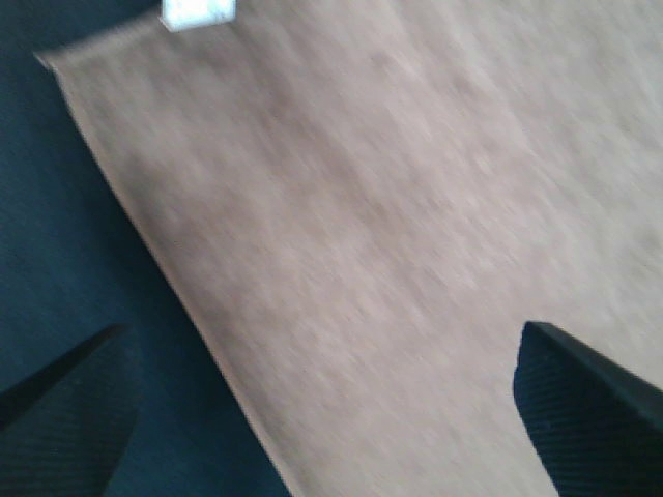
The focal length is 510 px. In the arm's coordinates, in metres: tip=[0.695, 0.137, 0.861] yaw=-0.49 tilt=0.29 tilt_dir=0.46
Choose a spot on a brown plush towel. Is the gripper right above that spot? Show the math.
Brown plush towel: pixel (365, 185)
Where the gripper would land: (277, 258)
Offset right in the image: about 0.042 m
Offset up in the image: about 0.035 m
Image right, in the arm's axes = (cos(yaw), sin(yaw)) = (cos(-0.49), sin(-0.49)) = (0.882, -0.471)
Image up, in the arm's axes = (-sin(yaw), cos(yaw)) = (0.471, 0.882)
Move = offset right * image right + offset up * image up = 0.042 * (0.882, -0.471) + 0.035 * (0.471, 0.882) = (0.054, 0.011) m
Target = tip + move = (0.695, 0.137) + (0.054, 0.011) = (0.749, 0.148) m
Length of the move = sqrt(0.054^2 + 0.011^2) = 0.055 m
Lined up (within 0.02 m)? 0.055 >= 0.02, so no
